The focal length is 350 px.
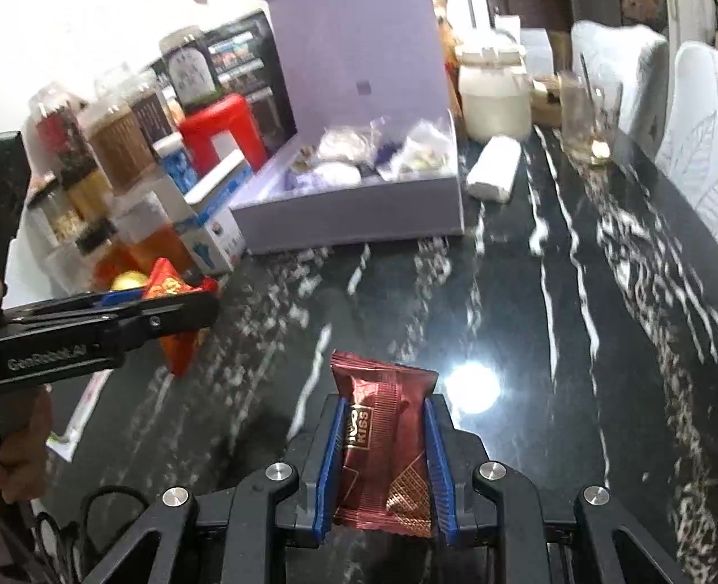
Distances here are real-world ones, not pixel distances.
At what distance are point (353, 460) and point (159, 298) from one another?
11.0cm

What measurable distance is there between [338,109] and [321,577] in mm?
504

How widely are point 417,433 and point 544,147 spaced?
445mm

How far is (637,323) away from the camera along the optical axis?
181 millimetres

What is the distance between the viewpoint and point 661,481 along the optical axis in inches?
4.27

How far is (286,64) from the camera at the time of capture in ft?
1.359

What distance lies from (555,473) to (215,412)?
217 millimetres

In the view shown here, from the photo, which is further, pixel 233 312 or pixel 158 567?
pixel 233 312

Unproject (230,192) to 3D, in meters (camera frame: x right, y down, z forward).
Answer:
(-0.138, -0.107, 0.345)

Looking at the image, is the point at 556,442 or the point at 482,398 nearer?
the point at 556,442

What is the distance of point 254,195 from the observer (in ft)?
1.204

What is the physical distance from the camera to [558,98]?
0.409m

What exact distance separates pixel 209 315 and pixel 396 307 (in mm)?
133

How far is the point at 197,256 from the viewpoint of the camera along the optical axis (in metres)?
0.336

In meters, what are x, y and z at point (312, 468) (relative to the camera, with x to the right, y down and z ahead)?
(-0.012, 0.042, 0.075)

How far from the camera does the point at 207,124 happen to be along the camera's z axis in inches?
13.82

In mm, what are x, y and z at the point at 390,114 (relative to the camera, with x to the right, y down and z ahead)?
(39, -243, 431)

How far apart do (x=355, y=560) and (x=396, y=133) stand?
1.549 feet

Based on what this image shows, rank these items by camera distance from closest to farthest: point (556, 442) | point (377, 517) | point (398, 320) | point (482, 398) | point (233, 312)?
1. point (377, 517)
2. point (556, 442)
3. point (482, 398)
4. point (398, 320)
5. point (233, 312)

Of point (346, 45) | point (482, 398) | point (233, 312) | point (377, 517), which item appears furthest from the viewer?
point (346, 45)

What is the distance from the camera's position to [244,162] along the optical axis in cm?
36.9

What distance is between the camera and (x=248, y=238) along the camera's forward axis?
34.8 cm

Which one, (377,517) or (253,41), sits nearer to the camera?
(377,517)
